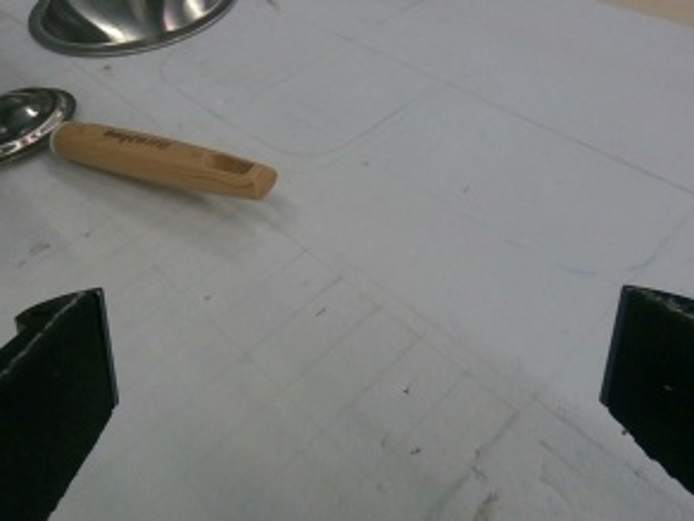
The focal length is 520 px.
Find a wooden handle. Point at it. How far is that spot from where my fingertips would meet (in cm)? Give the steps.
Where the fingertips would meet: pixel (342, 315), depth: about 11.2 cm
Wooden handle: pixel (146, 158), depth: about 21.9 cm
Forward = object depth - fingertip depth = 21.9 - 11.2 = 10.7 cm
Right of the fingertips: about -7.5 cm
Down from the fingertips: about -6.0 cm
Total distance = sqrt(forward^2 + right^2 + down^2) = sqrt(10.7^2 + (-7.5)^2 + (-6.0)^2) = 14.4 cm
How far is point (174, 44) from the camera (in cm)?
32.2
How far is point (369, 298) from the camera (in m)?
0.192
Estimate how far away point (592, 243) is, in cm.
19.9
